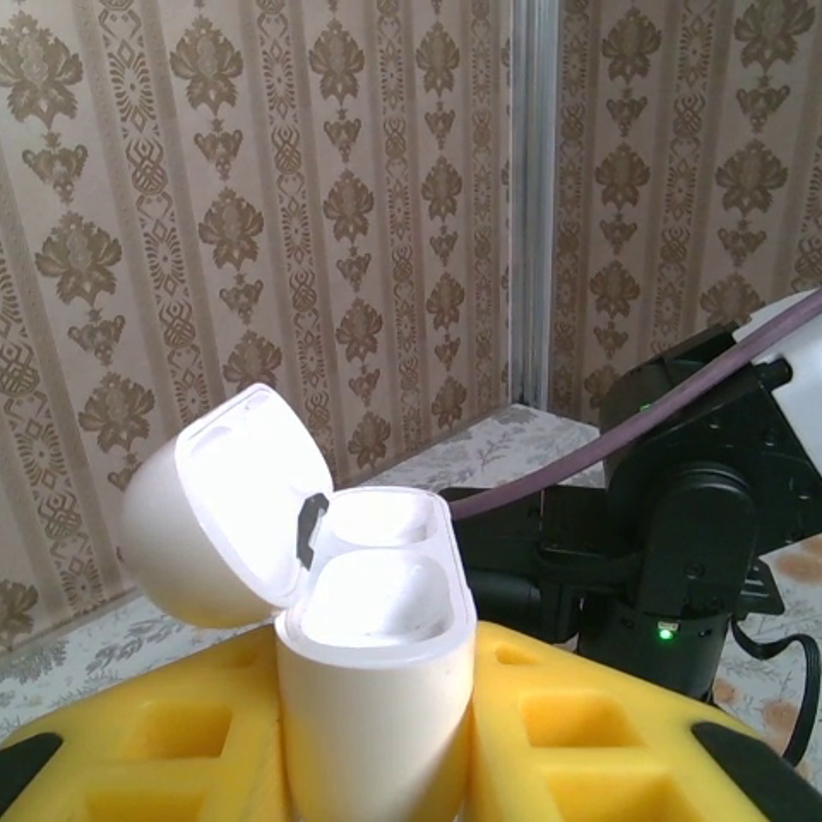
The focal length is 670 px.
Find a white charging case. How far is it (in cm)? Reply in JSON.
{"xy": [391, 738], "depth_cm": 6.4}
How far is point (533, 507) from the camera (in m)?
0.284
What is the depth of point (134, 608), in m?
0.587
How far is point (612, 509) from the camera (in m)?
0.242
